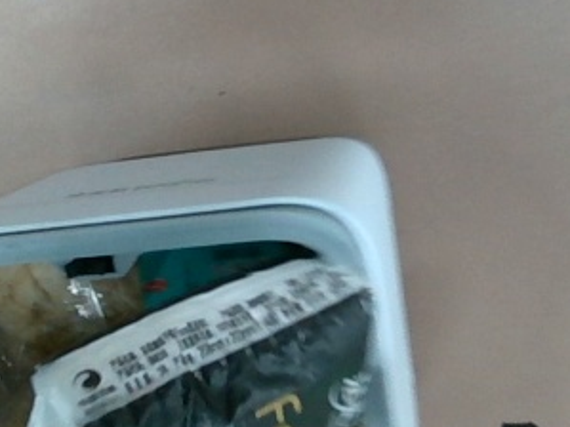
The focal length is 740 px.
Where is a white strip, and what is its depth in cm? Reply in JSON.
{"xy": [201, 330], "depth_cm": 16.2}
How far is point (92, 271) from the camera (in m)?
0.19
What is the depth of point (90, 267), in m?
0.19
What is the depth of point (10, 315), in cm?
22.1
